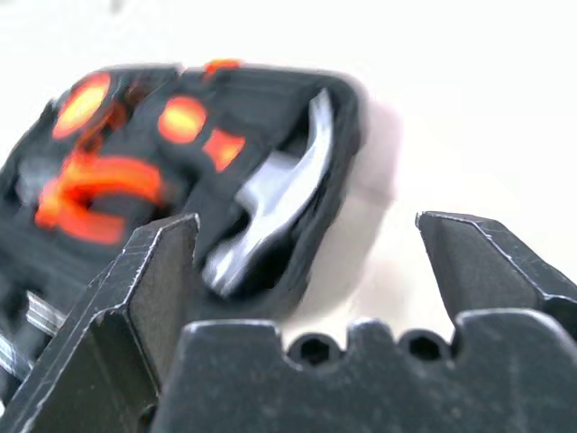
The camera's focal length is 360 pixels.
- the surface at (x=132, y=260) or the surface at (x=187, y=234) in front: the surface at (x=132, y=260)
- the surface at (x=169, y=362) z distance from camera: 2.8 inches
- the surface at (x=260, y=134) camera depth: 7.5 inches
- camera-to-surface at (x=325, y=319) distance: 5.9 inches
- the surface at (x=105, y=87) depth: 10.2 inches
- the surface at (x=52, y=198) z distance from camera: 8.6 inches
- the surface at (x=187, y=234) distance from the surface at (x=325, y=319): 3.0 inches
